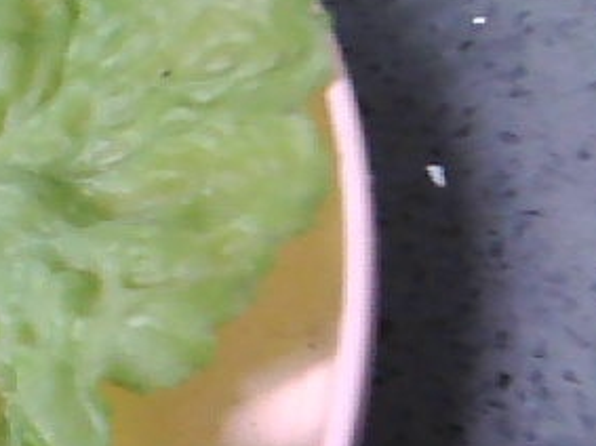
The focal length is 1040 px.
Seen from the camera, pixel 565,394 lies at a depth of 5.4 inches.
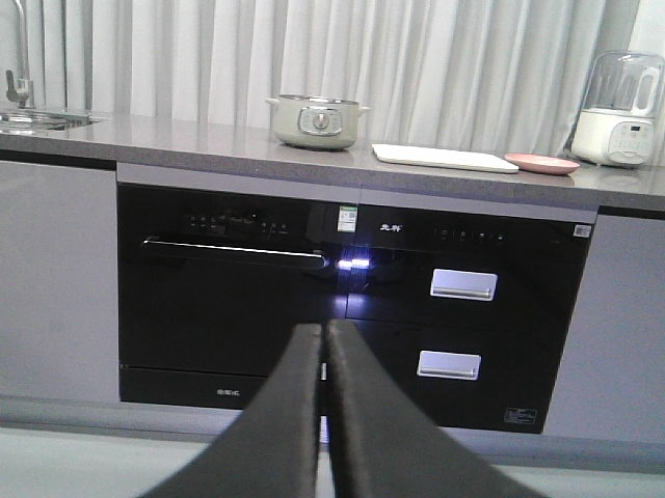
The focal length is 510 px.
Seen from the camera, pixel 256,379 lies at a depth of 55.2 inches.
